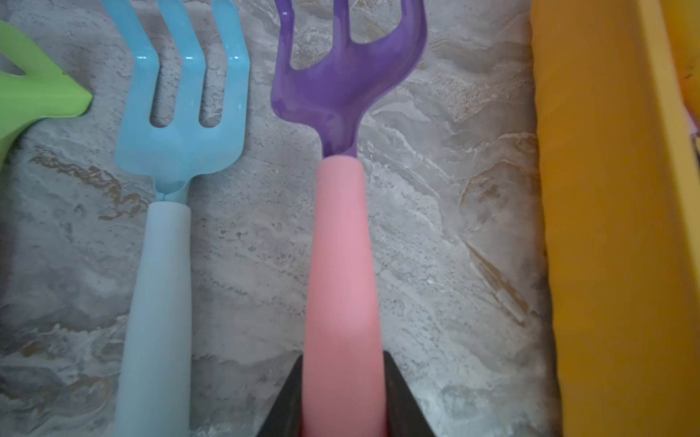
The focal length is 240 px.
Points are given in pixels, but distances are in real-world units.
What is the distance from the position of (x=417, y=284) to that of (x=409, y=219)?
3.4 cm

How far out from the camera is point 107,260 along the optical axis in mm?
121

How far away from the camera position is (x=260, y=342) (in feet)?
0.392

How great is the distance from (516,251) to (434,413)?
9.5 centimetres

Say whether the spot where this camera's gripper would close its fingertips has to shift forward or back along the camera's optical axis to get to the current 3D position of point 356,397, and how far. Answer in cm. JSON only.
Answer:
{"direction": "back", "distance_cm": 3.6}

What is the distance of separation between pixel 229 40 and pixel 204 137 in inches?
2.18

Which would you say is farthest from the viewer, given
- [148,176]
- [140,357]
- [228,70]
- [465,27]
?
[465,27]

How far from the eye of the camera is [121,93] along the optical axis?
0.463 ft

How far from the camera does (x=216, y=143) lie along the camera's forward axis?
5.18 inches

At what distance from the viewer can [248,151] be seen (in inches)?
5.54

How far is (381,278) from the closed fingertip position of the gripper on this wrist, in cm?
4.8

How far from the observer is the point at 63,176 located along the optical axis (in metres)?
0.128

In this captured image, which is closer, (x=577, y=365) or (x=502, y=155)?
(x=577, y=365)

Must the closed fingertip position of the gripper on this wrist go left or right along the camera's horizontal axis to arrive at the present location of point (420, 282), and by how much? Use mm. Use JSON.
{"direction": "right", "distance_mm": 42}

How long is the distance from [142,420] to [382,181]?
0.476 ft

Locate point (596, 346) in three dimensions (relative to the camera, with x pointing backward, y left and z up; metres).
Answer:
(-0.104, -0.108, -0.049)

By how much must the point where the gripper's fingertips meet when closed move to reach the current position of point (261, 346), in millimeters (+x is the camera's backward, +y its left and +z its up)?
(-24, 40, -5)

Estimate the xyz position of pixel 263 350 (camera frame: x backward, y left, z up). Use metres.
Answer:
(-0.119, 0.039, -0.058)

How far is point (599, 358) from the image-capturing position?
0.103 metres

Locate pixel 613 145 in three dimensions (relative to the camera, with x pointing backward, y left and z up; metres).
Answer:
(-0.103, -0.113, 0.031)

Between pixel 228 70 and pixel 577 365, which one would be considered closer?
pixel 577 365

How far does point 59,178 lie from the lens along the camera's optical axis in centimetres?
12.8

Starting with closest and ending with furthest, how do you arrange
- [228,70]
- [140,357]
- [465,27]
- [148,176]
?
[140,357] → [148,176] → [228,70] → [465,27]

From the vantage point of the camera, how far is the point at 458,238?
142mm

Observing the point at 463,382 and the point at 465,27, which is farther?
the point at 465,27

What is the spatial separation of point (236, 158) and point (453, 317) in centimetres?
14.1
